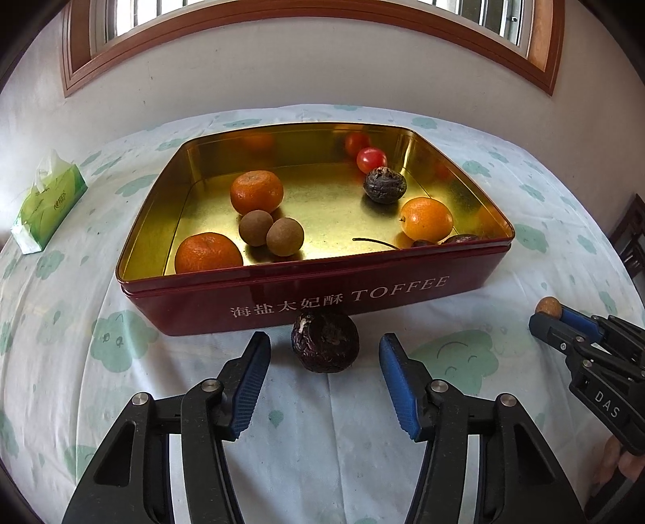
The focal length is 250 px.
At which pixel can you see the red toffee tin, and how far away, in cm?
(363, 293), 12.5 cm

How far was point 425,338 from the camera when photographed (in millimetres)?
134

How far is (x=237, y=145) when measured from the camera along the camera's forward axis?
8.22 inches

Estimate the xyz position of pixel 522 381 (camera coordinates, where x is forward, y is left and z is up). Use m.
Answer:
(0.112, -0.130, -0.071)

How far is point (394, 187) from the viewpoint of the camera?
7.70 inches

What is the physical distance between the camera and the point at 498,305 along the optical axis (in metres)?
0.150

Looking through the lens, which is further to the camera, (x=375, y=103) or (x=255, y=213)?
(x=375, y=103)

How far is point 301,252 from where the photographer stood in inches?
6.69

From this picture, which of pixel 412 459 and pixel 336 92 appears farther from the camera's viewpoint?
pixel 336 92

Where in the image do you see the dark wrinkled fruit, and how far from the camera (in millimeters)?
(324, 341), 108 millimeters

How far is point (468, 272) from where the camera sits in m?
0.135

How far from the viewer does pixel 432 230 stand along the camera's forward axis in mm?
163

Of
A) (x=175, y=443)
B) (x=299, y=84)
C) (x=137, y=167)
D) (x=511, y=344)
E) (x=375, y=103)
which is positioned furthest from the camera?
(x=375, y=103)

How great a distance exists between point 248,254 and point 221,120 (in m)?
0.354

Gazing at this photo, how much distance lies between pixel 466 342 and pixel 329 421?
94mm

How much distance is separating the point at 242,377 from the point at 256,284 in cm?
3.9

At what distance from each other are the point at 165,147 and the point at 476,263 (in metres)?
0.432

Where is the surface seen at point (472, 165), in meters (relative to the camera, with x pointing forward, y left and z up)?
(0.299, -0.222, 0.161)

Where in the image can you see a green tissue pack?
(49,201)

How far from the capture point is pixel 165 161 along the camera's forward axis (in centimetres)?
26.6
